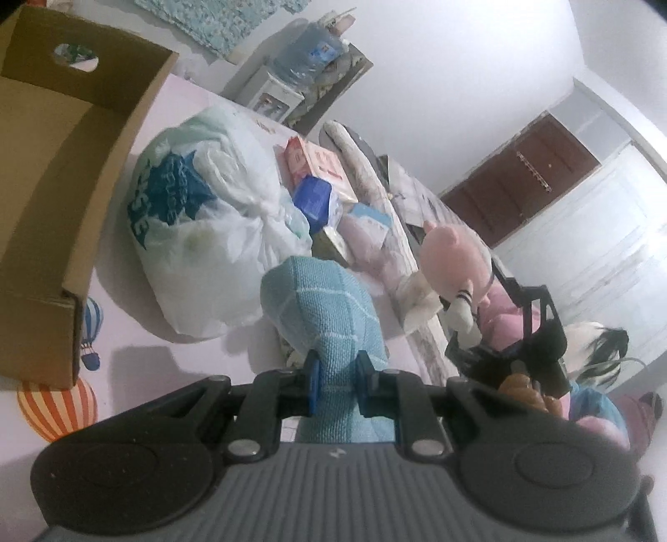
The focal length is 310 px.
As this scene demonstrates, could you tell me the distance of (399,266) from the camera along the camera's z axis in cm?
54.2

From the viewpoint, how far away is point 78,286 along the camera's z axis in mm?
97

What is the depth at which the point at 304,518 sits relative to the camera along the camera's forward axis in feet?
0.136

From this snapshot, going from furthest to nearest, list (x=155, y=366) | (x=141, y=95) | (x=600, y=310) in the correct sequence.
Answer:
1. (x=600, y=310)
2. (x=141, y=95)
3. (x=155, y=366)

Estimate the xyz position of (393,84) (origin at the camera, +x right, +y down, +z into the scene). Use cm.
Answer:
(38.5, -134.2, 179.6)

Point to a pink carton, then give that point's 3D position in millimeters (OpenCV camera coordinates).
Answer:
(317, 162), at (-38, -230, 576)

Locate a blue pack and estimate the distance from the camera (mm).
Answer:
(313, 200), 447 mm

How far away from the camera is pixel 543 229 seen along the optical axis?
7.430ft

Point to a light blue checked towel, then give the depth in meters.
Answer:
[325,310], 0.142 meters

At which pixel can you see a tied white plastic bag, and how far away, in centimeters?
(209, 225), 23.7 centimeters

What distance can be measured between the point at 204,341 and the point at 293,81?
166.5cm

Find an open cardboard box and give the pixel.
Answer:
(54, 196)

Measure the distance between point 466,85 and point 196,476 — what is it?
2639 mm

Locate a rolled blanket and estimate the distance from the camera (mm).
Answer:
(367, 175), 637 mm

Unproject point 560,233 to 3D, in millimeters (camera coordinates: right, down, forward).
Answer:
(1915, -407, 2146)

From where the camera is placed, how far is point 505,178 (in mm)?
2505

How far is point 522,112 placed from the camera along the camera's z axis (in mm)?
2258

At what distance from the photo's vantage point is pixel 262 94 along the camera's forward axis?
1.449m

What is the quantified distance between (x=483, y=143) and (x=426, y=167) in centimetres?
64.7

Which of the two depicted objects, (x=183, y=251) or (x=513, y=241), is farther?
(x=513, y=241)

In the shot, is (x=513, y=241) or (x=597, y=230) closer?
(x=597, y=230)

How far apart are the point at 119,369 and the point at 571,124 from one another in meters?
3.475

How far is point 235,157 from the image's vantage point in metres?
0.269
